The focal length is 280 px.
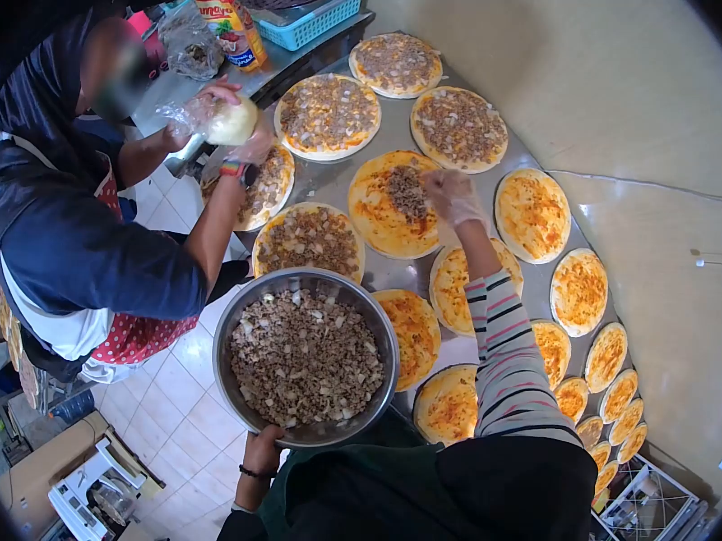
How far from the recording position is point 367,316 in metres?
0.43

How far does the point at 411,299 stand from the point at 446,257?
10.2cm

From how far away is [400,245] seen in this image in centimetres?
48.6

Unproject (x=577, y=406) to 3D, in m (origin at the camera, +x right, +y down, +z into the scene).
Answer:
(0.581, 0.358, 0.506)

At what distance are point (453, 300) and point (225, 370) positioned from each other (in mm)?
409

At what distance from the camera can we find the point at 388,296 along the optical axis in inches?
19.04

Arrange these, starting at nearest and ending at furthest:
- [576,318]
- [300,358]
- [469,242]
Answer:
[469,242]
[300,358]
[576,318]

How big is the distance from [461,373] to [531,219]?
0.35 m

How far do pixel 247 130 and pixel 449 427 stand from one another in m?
0.65

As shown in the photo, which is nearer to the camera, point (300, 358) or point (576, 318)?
point (300, 358)

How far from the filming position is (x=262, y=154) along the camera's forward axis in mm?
400

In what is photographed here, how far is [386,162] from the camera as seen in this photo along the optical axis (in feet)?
1.57

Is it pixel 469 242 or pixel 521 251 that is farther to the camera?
pixel 521 251

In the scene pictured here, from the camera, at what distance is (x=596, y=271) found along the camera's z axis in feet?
1.57

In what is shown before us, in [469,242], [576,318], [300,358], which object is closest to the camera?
[469,242]

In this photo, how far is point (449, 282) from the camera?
496mm

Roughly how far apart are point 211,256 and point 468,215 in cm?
36.4

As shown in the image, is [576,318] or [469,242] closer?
[469,242]

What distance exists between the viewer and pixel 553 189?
0.48 m

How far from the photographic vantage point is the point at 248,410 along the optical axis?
1.173 feet

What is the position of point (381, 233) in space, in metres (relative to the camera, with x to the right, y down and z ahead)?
(0.037, -0.066, 0.487)

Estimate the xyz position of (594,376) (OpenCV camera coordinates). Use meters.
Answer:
(0.632, 0.279, 0.505)

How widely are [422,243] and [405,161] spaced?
0.511 feet
